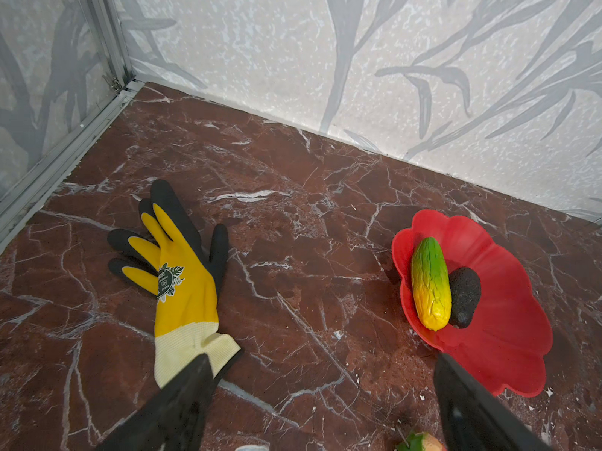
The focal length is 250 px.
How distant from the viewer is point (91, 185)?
13.81 inches

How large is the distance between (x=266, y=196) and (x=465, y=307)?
326 mm

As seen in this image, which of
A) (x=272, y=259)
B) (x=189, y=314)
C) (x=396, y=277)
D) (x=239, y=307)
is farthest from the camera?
(x=396, y=277)

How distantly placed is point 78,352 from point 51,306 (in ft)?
0.18

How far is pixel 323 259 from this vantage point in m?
0.37

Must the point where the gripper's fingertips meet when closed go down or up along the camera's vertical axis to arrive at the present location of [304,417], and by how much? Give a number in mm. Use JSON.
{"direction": "down", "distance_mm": 139}

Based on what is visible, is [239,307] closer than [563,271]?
Yes

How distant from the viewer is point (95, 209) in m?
0.34

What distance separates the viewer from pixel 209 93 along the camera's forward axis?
0.52m

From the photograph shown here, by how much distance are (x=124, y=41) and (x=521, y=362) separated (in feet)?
2.56

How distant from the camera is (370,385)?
0.973 feet

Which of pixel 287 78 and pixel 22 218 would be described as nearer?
pixel 22 218

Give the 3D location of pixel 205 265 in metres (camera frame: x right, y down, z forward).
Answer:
(-0.103, 0.041, 0.289)

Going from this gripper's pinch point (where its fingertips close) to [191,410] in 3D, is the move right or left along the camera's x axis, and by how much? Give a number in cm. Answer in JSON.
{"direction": "left", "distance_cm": 4.2}

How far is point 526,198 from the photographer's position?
618mm

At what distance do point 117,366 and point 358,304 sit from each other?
269mm

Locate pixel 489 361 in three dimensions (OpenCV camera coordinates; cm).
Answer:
(26.0, 17.5, 32.7)

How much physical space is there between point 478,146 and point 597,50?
0.686ft

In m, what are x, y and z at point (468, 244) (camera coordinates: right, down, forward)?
(0.292, 0.031, 0.415)

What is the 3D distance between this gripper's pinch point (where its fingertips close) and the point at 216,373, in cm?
20.2

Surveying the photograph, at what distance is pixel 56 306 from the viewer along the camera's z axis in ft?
0.91

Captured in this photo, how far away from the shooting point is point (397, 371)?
31.1 cm

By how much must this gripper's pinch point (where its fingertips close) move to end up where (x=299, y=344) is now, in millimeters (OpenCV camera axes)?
(-8, 82, 210)

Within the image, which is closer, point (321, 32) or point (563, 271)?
point (321, 32)

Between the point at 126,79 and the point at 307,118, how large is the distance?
1.115ft

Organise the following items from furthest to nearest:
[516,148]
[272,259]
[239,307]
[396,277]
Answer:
1. [516,148]
2. [396,277]
3. [272,259]
4. [239,307]

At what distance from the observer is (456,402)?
0.242ft
